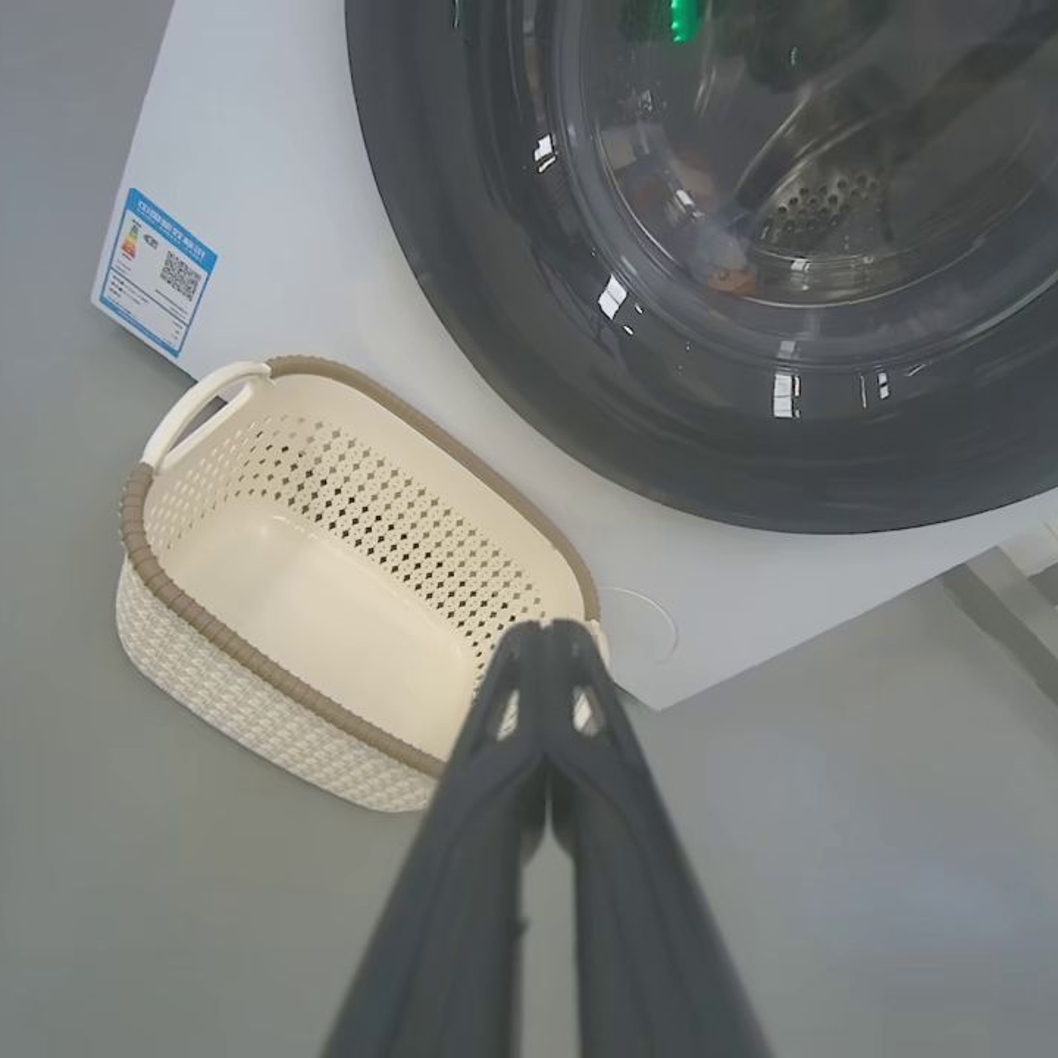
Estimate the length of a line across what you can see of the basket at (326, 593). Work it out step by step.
Physical span: about 23.1 cm
Endpoints: (223, 732), (446, 435)
Span in pixels = sqrt((446 - 223)^2 + (732 - 435)^2) = 371 px
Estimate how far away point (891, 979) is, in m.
0.70
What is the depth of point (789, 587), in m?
0.53
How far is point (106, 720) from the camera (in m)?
0.40
